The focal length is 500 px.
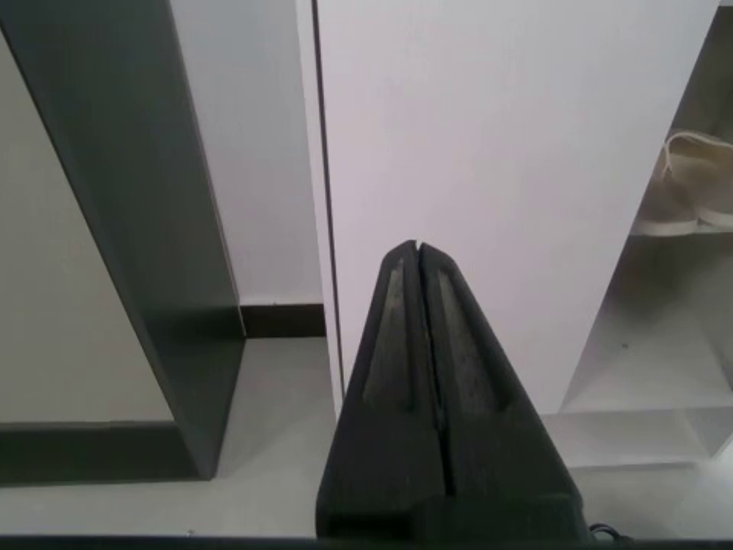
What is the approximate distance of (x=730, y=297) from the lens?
552mm

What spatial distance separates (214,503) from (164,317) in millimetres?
267

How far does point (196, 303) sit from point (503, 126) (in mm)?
390

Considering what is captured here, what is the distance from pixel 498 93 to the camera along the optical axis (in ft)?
0.99

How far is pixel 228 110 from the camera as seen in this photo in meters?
0.56

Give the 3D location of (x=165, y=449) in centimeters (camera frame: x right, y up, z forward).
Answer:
(-22.4, -19.5, 56.4)

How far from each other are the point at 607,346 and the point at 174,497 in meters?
0.55

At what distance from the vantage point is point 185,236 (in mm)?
532

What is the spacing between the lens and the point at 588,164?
0.33 metres

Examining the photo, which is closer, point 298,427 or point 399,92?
point 399,92

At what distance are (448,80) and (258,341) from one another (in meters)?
0.56

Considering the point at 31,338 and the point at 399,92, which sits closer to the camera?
the point at 399,92

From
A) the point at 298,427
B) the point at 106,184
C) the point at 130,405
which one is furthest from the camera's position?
the point at 298,427

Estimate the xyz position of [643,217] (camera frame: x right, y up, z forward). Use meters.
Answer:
(0.244, 0.050, 0.439)

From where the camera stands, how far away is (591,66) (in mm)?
292

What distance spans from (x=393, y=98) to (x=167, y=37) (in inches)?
12.03

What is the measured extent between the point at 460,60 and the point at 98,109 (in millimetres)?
259

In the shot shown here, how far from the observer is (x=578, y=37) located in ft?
0.92

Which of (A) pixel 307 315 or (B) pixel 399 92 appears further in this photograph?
(A) pixel 307 315

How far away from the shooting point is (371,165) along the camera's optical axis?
32.9 cm

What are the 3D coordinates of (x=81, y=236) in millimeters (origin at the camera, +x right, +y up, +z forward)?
(-206, 28, 369)

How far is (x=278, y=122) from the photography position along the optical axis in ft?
1.85

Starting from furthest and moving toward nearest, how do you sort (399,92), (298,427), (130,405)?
1. (298,427)
2. (130,405)
3. (399,92)
